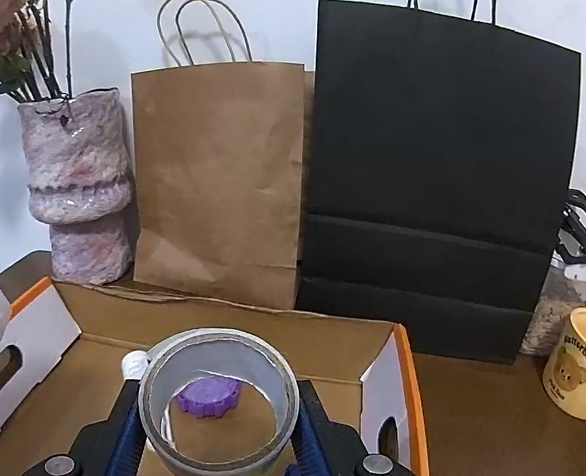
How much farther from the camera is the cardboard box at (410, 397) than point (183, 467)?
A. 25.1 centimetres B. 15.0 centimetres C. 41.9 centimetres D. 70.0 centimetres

B. 15.0 centimetres

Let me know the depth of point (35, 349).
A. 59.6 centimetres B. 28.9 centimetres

B. 28.9 centimetres

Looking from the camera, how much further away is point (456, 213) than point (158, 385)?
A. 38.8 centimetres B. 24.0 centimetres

B. 24.0 centimetres

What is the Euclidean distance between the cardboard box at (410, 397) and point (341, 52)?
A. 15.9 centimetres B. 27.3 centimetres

B. 27.3 centimetres

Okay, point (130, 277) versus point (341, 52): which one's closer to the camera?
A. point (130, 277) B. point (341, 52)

B. point (341, 52)

